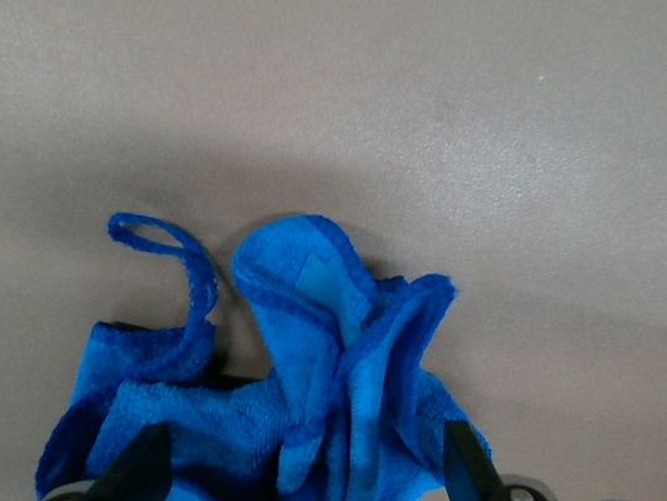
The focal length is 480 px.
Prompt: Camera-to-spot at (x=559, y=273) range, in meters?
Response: about 0.165 m

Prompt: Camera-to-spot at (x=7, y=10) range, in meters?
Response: about 0.146 m

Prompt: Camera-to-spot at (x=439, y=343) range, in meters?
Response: about 0.167 m

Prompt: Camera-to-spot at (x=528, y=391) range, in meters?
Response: about 0.171 m

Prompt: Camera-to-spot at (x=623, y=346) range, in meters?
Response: about 0.169 m

